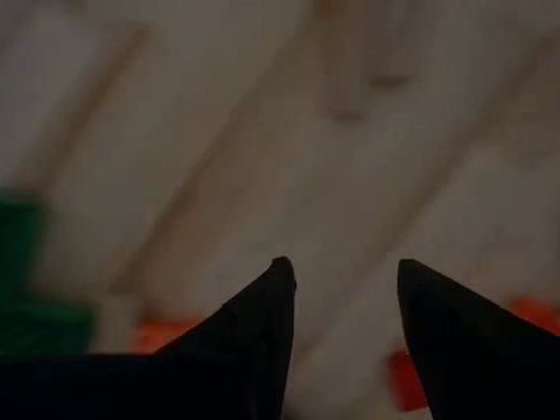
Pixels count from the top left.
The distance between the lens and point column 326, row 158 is 25 cm.
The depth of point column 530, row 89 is 24 cm.
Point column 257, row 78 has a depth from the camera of 24 cm.
